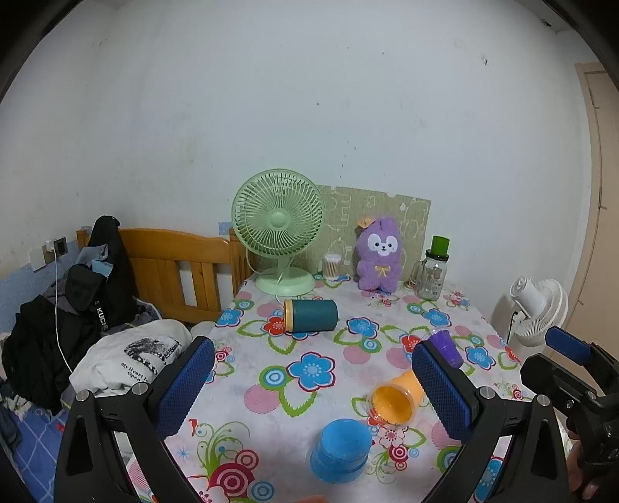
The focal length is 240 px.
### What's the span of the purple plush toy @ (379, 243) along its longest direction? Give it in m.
0.207 meters

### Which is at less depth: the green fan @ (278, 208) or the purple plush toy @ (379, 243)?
the green fan

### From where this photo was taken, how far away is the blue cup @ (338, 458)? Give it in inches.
6.9 inches

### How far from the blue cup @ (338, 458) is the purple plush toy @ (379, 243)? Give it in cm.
58.0 centimeters

